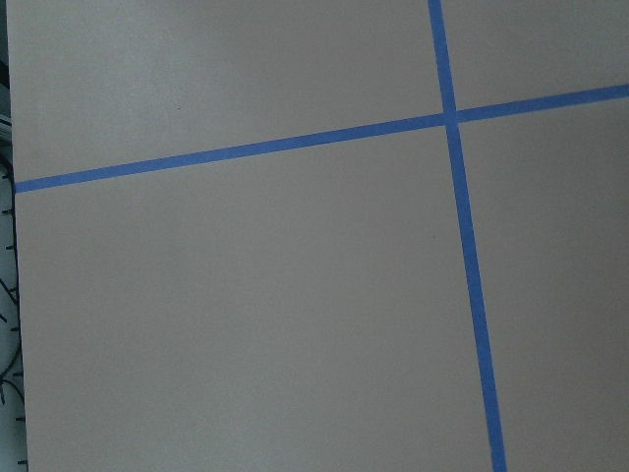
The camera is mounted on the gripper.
Q1. the camera and the spot at (524, 31) less than 30cm apart?
a: Yes b: No
A1. b

Q2. Compute the depth of the spot at (135, 288) in camera coordinates.
a: 78cm b: 40cm c: 153cm d: 301cm
A2. b

Q3. Depth reading at the spot at (414, 326)?
a: 16cm b: 36cm
A3. b

Q4. Next: the spot at (97, 312) or the spot at (614, 99), which is closer to the camera?
a: the spot at (97, 312) b: the spot at (614, 99)
A4. b

